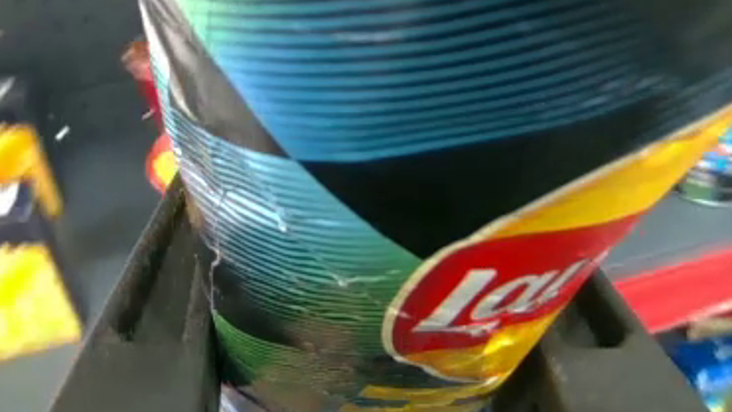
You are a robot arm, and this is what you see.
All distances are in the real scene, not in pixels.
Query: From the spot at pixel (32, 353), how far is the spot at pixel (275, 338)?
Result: About 362 mm
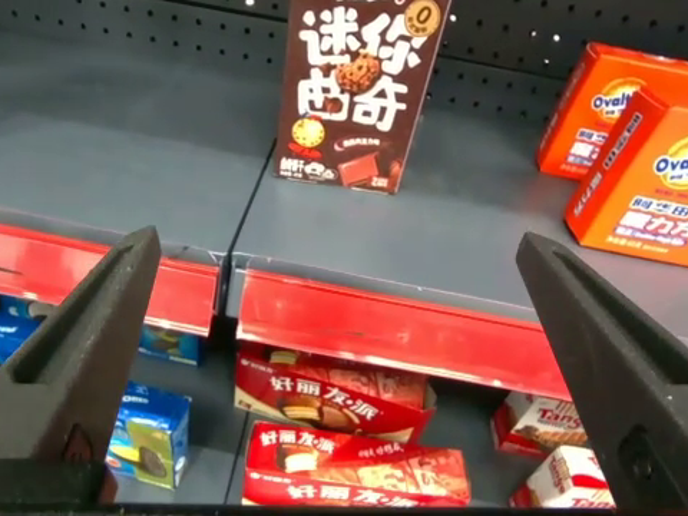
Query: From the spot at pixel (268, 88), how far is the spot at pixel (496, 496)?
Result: About 535 mm
